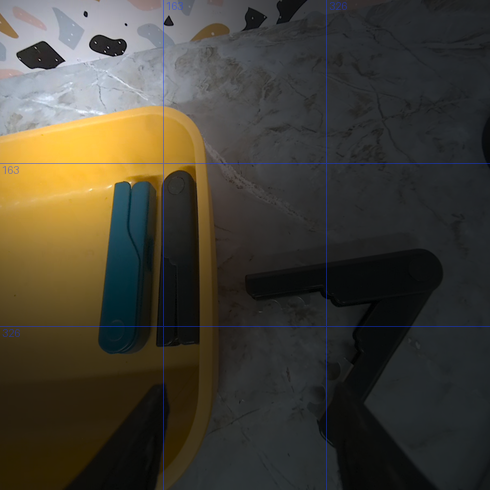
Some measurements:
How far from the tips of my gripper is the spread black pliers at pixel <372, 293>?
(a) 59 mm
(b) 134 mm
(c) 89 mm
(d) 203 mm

b

